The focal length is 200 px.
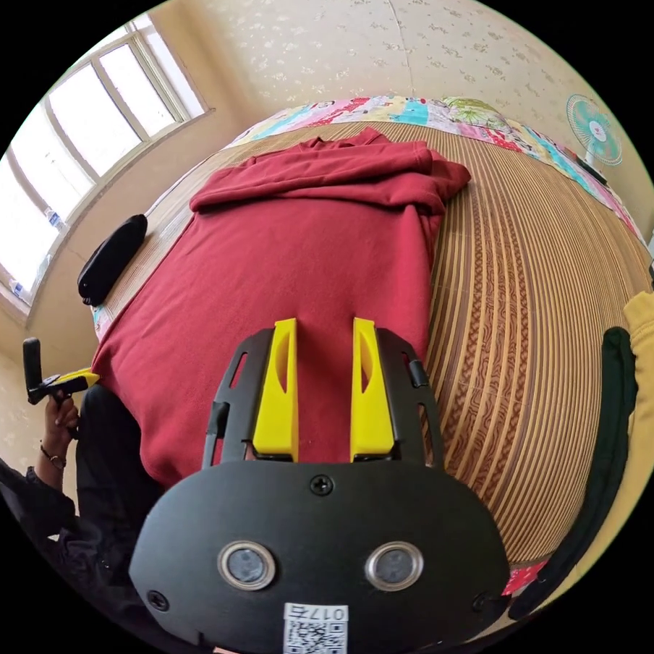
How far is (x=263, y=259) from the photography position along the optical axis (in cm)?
25.7

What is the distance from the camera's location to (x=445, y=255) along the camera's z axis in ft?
0.742

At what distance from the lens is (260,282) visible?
24.0cm

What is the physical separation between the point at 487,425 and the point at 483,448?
0.069 ft

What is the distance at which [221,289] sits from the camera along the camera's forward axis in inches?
9.83

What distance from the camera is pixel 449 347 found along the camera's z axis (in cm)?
18.0

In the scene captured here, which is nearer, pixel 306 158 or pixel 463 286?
pixel 463 286

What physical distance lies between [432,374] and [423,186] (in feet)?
0.822

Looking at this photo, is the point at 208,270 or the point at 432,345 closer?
the point at 432,345

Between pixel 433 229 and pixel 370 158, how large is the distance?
0.179 meters

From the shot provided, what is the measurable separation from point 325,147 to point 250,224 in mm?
333

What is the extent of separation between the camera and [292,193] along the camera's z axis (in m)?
0.312

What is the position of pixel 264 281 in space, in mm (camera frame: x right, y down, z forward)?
(-77, -57, 240)

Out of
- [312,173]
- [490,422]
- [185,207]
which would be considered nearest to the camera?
[490,422]

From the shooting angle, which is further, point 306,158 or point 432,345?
point 306,158

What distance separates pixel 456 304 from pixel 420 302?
0.184 ft

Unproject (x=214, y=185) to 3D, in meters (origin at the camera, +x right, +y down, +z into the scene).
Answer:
(-0.271, -0.344, 0.379)

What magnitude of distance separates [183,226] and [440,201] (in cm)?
59.1

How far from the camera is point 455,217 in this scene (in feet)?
0.819

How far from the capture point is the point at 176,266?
0.308 meters

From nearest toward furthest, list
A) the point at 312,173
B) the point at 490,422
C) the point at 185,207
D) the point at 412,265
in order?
the point at 490,422 < the point at 412,265 < the point at 312,173 < the point at 185,207

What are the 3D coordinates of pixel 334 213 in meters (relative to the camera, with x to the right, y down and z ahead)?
(0.012, -0.166, 0.271)

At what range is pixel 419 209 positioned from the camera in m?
0.237
